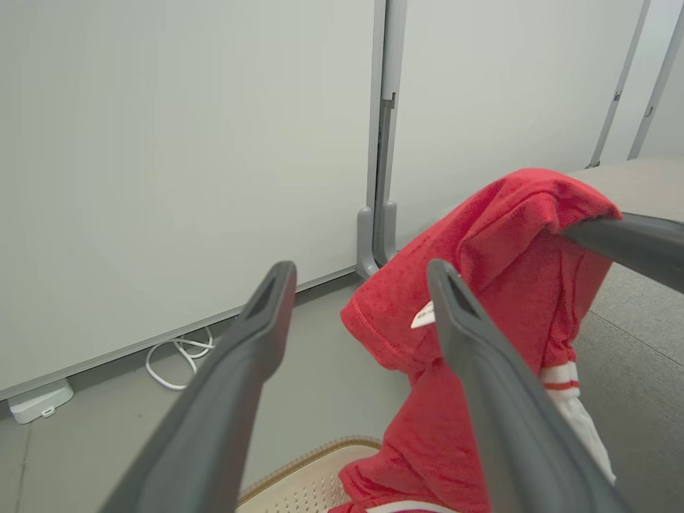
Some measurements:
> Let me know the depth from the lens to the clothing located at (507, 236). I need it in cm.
About 15.2 centimeters
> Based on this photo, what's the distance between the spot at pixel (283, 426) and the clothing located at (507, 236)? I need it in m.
About 0.602 meters
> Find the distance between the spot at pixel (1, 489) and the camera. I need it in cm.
About 54.9 centimeters
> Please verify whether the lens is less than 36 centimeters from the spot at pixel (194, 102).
Nope
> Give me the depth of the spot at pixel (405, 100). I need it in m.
About 0.765 meters
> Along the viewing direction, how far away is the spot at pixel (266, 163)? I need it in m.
About 0.676 meters
